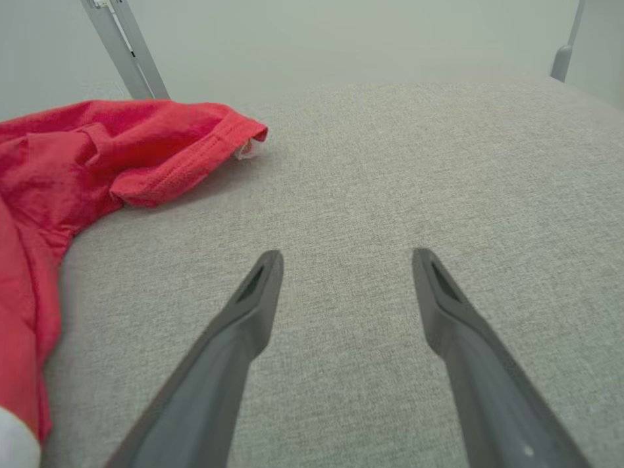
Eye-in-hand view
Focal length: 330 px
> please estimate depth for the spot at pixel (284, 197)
0.231 metres.
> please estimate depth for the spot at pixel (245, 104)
0.380 metres.
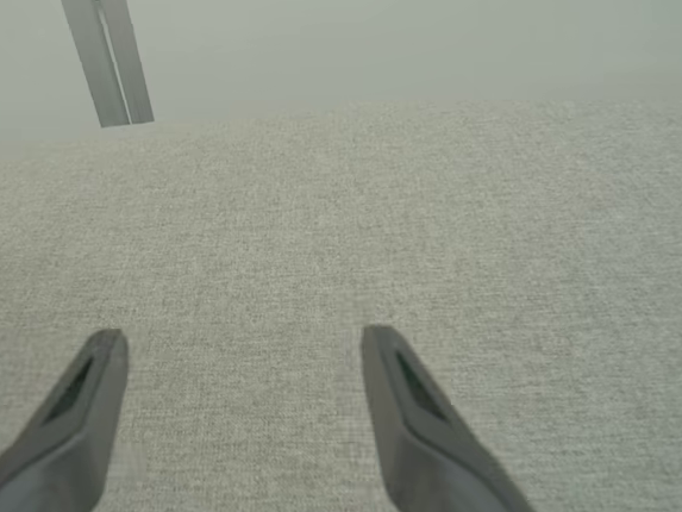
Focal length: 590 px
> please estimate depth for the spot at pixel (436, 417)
0.087 metres.
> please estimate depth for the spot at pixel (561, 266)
0.252 metres.
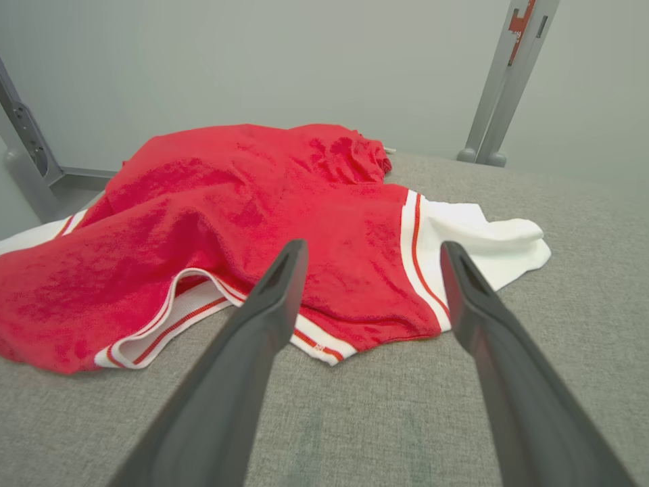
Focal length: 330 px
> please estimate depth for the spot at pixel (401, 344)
0.199 metres.
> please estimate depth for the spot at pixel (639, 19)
0.461 metres.
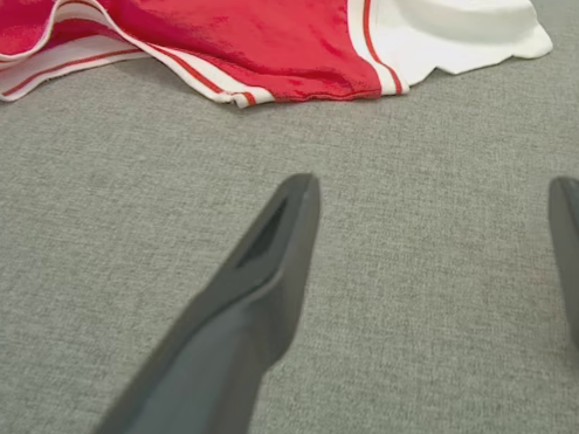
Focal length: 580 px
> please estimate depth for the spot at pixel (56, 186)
0.252 metres.
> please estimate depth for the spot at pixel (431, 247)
0.222 metres.
